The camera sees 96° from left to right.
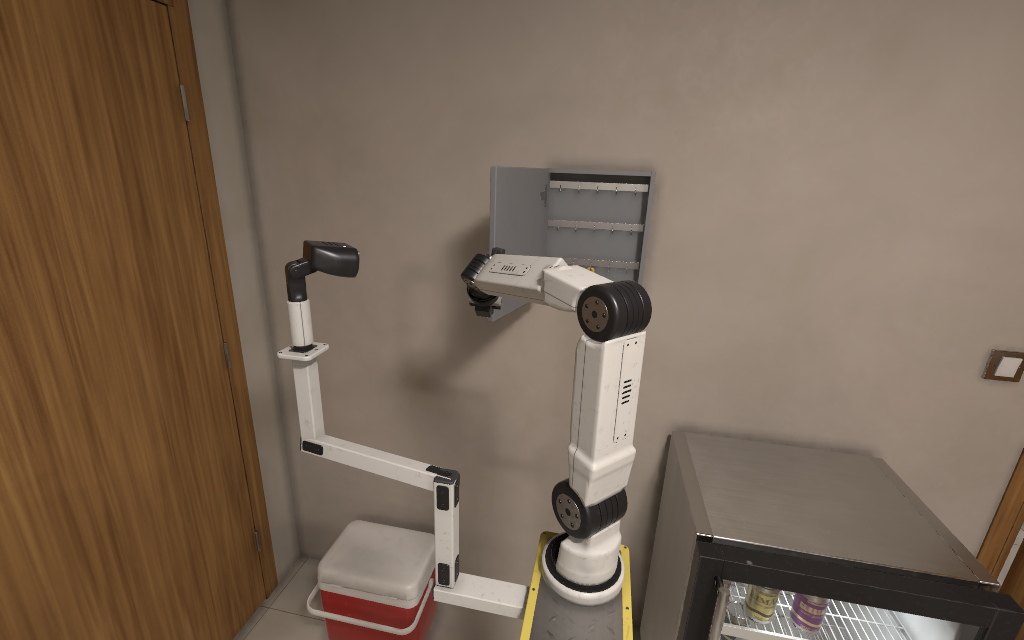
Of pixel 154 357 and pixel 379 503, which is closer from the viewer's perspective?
pixel 154 357

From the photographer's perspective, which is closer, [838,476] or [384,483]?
[838,476]

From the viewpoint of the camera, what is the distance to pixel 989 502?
4.547ft

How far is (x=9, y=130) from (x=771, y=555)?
70.72 inches

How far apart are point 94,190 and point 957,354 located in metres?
2.244

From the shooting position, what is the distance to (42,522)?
104.6cm

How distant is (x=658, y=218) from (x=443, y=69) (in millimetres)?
749

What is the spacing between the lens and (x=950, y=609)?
0.926 m

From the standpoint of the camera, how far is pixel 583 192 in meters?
1.341

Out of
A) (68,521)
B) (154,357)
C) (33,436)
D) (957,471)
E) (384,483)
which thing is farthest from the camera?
(384,483)

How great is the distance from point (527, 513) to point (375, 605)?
59.6cm

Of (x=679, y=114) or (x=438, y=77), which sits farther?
(x=438, y=77)

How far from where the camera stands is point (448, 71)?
4.373 ft

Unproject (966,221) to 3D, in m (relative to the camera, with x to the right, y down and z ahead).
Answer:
(1.159, -0.251, 1.189)

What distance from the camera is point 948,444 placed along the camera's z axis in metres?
1.360

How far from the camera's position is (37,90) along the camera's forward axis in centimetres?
96.2

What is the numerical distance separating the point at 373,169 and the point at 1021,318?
1.852 m

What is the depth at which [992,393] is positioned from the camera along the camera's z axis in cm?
129.6

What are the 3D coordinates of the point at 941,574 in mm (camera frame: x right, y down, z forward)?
(900, 533, 977)

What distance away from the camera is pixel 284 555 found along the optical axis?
194.4cm

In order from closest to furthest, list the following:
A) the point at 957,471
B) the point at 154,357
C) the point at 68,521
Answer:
the point at 68,521 → the point at 154,357 → the point at 957,471

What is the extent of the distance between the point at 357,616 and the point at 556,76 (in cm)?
184.7

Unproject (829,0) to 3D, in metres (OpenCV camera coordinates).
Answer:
(0.758, -0.763, 1.113)
